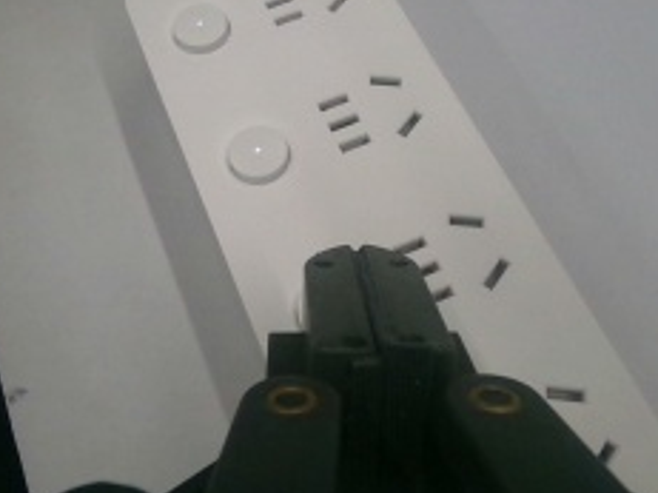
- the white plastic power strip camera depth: 15 cm
